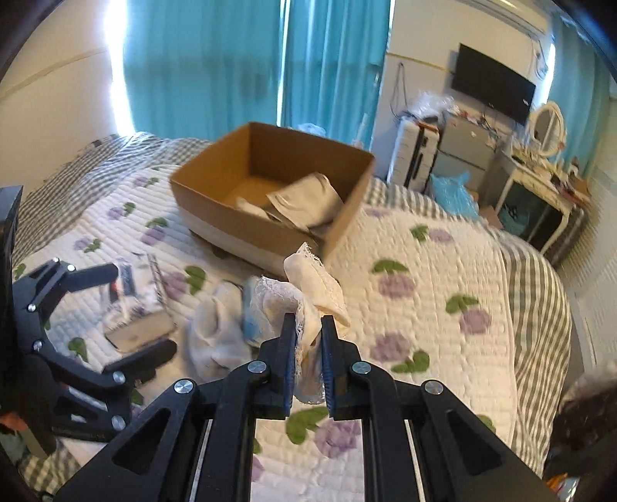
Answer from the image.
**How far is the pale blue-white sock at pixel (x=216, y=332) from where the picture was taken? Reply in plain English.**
The distance between the lens and the pale blue-white sock at pixel (x=216, y=332) is 7.5in.

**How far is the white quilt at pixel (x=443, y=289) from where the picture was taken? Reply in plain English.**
The distance between the lens and the white quilt at pixel (x=443, y=289) is 10.9in.

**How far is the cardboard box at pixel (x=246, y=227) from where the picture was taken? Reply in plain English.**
The distance between the lens and the cardboard box at pixel (x=246, y=227) is 9.4in.

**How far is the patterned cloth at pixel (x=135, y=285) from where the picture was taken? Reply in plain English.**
The distance between the lens and the patterned cloth at pixel (x=135, y=285) is 8.4in.

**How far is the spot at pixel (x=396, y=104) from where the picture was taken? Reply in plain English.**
The distance between the lens and the spot at pixel (x=396, y=104) is 61.2in.

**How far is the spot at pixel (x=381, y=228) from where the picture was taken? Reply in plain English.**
The distance between the lens and the spot at pixel (x=381, y=228) is 14.4in.

